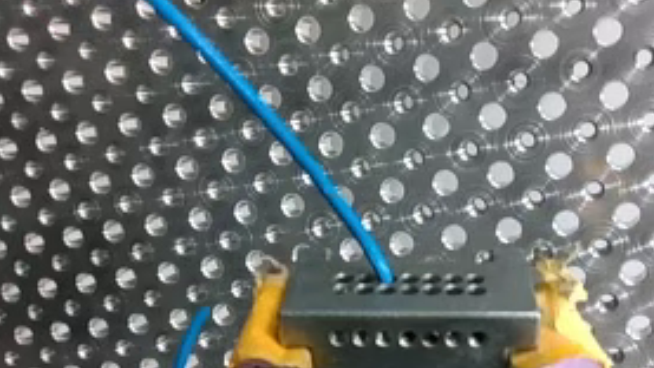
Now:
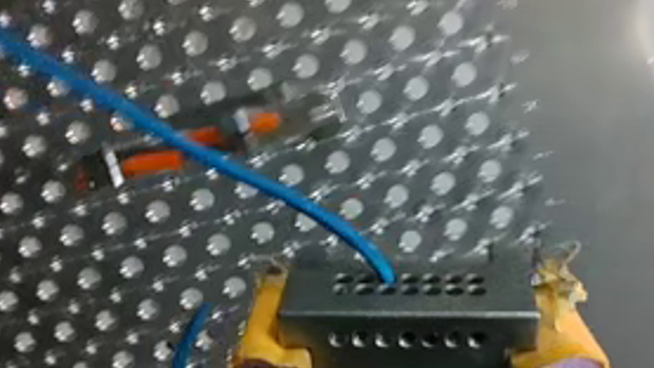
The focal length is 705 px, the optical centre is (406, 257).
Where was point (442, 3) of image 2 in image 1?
out of view
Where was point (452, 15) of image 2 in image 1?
out of view
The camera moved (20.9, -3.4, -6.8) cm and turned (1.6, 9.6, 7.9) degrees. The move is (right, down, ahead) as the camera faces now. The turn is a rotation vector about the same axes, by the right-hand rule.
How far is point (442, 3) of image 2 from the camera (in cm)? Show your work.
Same point in image 1: out of view, so can't triangulate
Estimated depth ≈ 27.5 cm
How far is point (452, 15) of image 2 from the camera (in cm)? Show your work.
Same point in image 1: out of view, so can't triangulate
Estimated depth ≈ 27.6 cm
